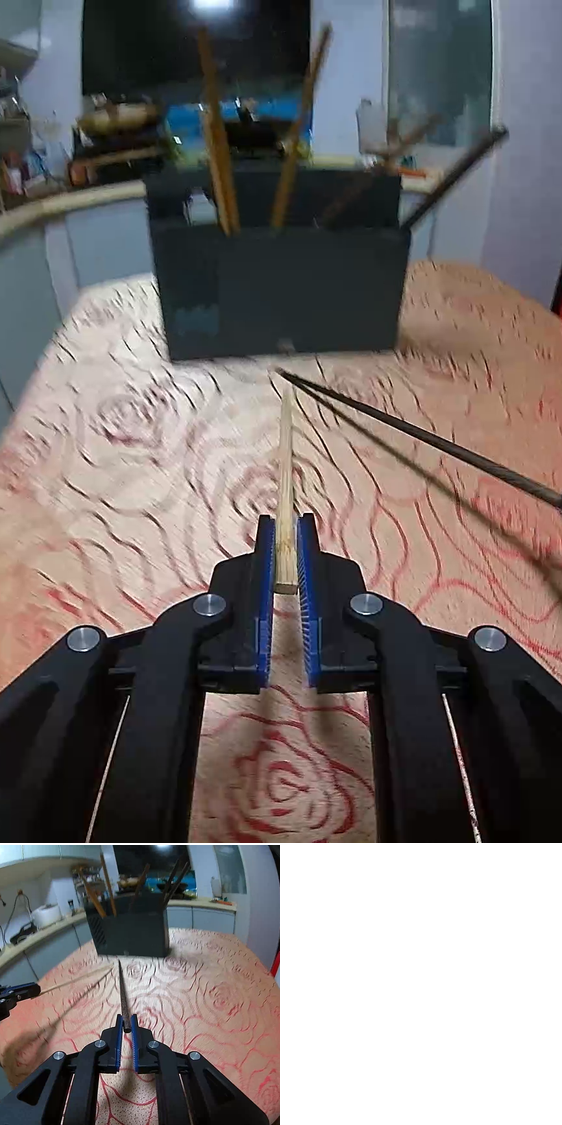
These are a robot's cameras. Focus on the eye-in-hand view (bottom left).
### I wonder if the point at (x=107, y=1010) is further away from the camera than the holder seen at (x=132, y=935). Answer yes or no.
no

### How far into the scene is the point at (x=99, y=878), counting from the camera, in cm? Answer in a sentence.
In this image, the depth of the point at (x=99, y=878) is roughly 122.3 cm.

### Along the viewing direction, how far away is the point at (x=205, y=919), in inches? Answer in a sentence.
The point at (x=205, y=919) is at a depth of 35.3 in.

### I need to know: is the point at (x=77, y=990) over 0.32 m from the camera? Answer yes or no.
no

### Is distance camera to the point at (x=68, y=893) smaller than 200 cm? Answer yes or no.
yes

